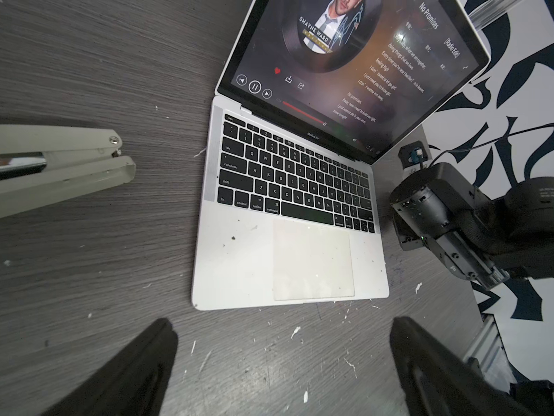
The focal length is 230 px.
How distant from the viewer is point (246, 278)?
9.45 inches

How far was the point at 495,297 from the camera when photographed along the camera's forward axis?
63.4cm

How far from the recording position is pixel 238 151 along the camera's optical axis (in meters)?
0.27

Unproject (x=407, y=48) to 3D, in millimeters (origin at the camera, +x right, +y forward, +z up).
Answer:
(150, 259, 172)

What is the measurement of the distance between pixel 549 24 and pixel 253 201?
0.84 metres

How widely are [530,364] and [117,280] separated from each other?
922 mm

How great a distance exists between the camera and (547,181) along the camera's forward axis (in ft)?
0.68

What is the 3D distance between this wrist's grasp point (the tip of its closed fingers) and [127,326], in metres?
0.14

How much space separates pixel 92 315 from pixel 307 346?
20.8 centimetres

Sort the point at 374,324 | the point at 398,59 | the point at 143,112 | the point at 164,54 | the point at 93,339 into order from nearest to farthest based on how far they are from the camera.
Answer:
1. the point at 93,339
2. the point at 143,112
3. the point at 164,54
4. the point at 398,59
5. the point at 374,324

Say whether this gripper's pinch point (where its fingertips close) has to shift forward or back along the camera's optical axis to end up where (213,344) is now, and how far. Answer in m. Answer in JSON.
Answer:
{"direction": "forward", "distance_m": 0.114}

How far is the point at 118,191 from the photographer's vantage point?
19.4 cm

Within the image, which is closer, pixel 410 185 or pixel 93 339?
pixel 93 339

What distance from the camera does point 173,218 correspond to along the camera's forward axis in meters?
0.21

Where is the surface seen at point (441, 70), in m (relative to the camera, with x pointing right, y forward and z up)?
(0.213, 0.292, 0.166)

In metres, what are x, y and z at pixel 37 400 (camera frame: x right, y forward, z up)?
(-0.146, 0.147, -0.109)

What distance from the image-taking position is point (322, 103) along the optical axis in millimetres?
298

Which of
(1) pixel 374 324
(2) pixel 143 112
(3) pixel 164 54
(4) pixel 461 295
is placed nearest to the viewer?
(2) pixel 143 112

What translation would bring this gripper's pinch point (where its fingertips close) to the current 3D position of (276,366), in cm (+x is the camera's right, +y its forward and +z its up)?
(-0.2, 14.5, -10.4)

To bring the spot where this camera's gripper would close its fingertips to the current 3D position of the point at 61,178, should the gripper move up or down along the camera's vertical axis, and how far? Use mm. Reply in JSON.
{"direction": "up", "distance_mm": 66}

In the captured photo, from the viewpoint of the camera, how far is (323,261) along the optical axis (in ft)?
1.02

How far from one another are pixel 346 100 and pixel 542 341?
0.76 m

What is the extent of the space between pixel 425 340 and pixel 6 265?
23.2 centimetres

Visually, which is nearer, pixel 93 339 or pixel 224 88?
pixel 93 339

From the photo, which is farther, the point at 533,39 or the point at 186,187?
the point at 533,39

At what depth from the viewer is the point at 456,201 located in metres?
0.23

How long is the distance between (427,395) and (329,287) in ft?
0.75
